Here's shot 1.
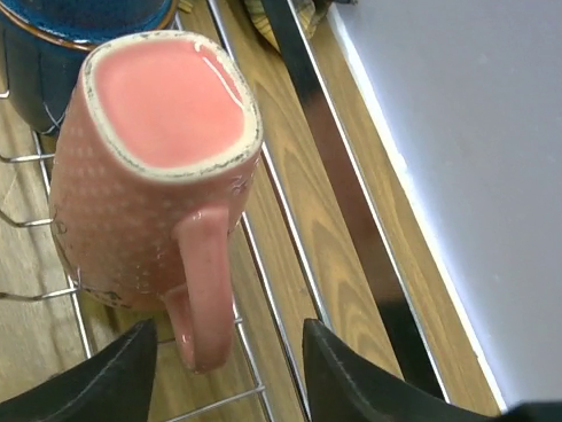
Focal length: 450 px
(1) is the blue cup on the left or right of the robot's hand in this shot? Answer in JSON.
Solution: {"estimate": "left"}
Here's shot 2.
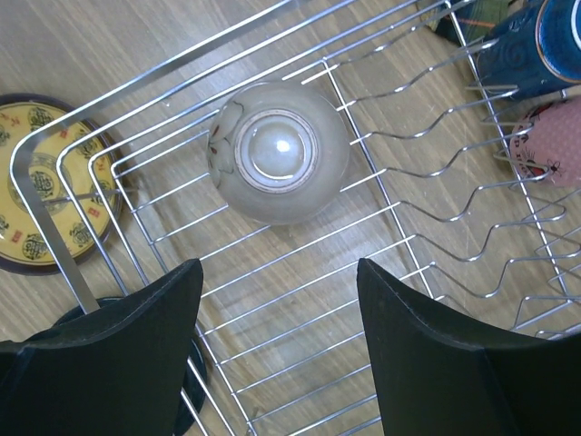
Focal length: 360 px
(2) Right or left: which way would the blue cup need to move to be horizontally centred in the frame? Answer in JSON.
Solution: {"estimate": "left"}
